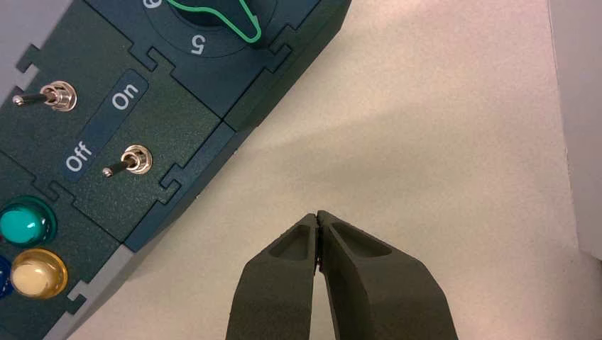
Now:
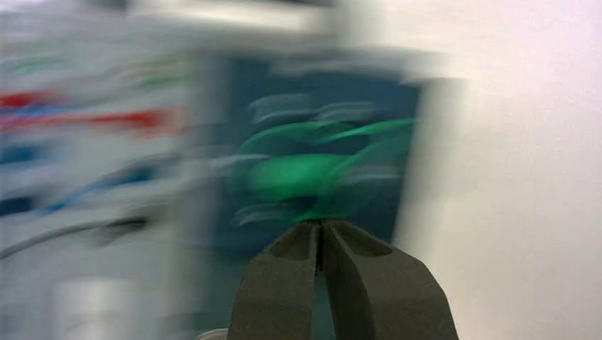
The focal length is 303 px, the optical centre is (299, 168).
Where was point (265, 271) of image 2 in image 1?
on the gripper
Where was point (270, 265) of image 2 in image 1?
on the gripper
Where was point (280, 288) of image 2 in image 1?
on the gripper
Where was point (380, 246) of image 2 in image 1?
on the gripper
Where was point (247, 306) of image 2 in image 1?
on the gripper
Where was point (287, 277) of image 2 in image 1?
on the gripper
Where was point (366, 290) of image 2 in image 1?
on the gripper
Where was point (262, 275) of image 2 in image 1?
on the gripper
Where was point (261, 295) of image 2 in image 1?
on the gripper
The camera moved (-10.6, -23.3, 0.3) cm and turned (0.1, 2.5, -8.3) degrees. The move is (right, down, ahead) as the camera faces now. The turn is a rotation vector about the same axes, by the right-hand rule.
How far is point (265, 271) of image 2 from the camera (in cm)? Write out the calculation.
In image 1: it moves with the camera, so can't triangulate
Estimated depth ≈ 7.9 cm
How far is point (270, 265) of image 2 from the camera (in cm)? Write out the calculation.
In image 1: it moves with the camera, so can't triangulate
Estimated depth ≈ 8.2 cm
